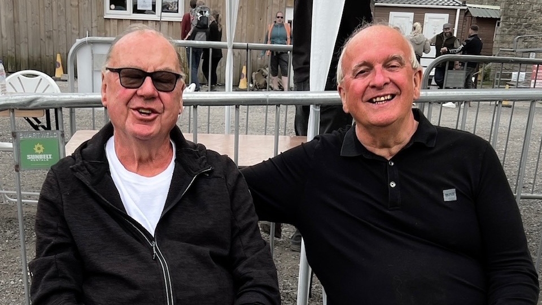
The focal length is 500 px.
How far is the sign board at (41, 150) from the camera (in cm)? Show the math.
Endpoints: (14, 151), (61, 151)
True span ≈ 18.7 cm
Span in the image = 61 − 14 = 47 px
Distance = focal length × true span ÷ span in the image = 500 × 18.7 ÷ 47 = 198.9 cm
